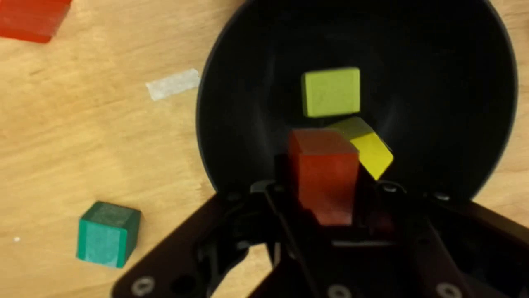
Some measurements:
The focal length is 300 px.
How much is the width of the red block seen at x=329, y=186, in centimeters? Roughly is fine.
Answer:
3
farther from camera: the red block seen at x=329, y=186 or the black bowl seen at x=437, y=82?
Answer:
black bowl
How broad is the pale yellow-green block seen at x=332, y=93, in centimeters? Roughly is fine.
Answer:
4
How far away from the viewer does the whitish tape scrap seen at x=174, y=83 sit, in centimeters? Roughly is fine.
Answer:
22
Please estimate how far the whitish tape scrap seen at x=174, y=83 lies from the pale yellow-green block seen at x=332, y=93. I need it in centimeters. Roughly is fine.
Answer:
11
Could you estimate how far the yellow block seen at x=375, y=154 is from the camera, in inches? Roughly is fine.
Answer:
8
